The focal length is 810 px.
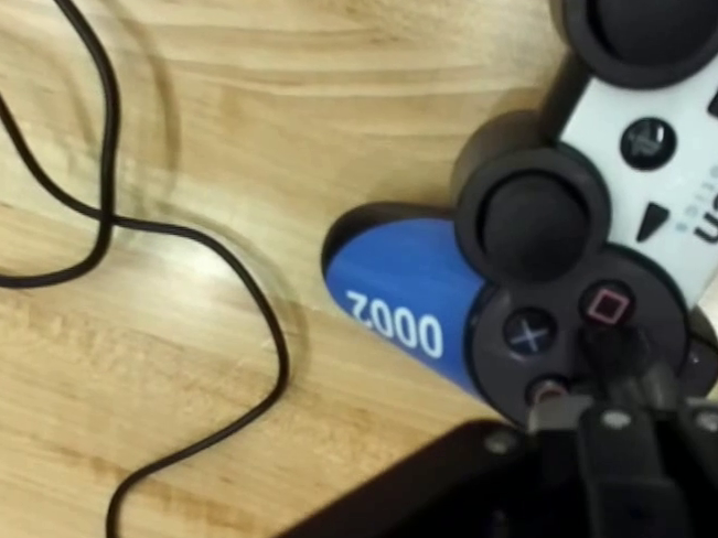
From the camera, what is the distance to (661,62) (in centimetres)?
14.4

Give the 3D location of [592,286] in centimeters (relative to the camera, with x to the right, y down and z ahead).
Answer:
(4.9, 0.3, 16.3)

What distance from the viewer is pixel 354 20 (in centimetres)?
19.9

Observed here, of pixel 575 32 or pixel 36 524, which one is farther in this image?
pixel 36 524

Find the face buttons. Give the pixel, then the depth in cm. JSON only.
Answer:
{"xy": [528, 331], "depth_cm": 16.9}

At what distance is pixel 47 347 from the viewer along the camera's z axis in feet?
0.870

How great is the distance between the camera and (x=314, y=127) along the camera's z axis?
0.212 meters

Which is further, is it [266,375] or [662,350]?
[266,375]

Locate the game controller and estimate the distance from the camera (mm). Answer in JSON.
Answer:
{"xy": [694, 159], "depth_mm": 155}

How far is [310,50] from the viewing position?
0.205 meters

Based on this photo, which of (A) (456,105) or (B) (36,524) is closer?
(A) (456,105)

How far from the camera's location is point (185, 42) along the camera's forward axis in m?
0.214

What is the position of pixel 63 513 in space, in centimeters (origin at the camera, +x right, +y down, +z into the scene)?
(-9.9, 8.4, 29.0)

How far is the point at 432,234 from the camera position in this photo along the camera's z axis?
18.6cm

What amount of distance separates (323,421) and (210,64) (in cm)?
10.6

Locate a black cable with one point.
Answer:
[108, 217]

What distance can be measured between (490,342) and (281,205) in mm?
78

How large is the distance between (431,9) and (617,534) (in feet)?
0.459

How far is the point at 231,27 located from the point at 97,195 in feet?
0.212

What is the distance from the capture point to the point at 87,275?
250 millimetres
